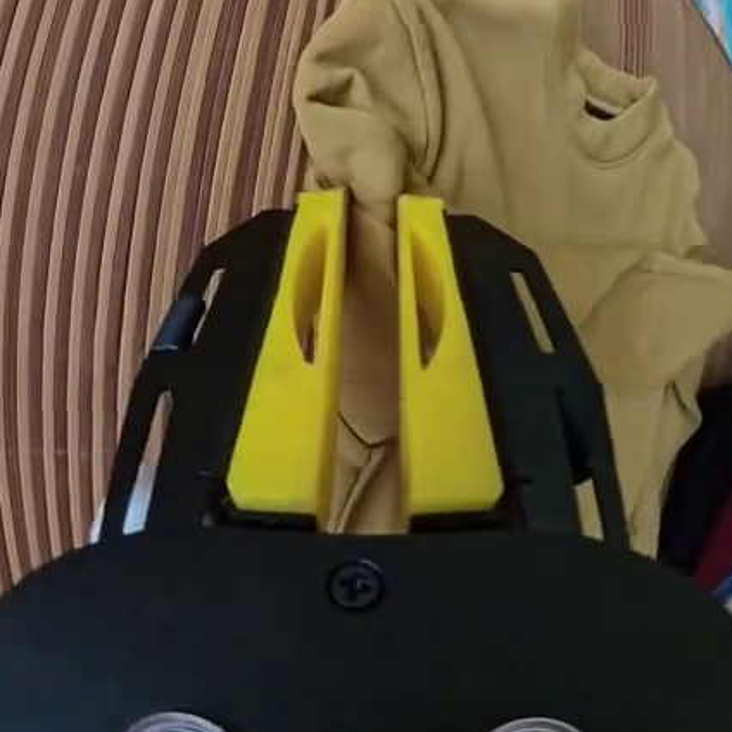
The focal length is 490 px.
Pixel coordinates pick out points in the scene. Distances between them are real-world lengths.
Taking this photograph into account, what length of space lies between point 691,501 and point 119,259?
2.657 ft

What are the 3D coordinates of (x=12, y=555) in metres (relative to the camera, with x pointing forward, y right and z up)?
(0.173, -0.144, -0.090)

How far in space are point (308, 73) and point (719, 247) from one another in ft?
2.461

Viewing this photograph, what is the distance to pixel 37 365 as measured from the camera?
158mm

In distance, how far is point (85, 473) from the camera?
7.18 inches

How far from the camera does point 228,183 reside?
0.177 m

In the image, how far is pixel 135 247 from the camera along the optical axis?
0.542 ft

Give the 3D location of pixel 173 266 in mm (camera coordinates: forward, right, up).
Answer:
(176, -74, 35)

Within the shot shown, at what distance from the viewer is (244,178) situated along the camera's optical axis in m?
0.180

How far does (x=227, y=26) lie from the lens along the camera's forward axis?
5.96 inches

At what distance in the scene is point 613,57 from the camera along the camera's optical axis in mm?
330

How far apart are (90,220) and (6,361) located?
6.1 centimetres

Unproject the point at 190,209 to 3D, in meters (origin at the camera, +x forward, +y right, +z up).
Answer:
(0.172, -0.068, 0.056)

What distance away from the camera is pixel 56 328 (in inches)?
6.23

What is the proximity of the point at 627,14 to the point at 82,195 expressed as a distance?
476 mm

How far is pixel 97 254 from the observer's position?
0.158 metres

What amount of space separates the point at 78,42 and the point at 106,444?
151 millimetres

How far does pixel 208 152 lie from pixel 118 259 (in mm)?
53
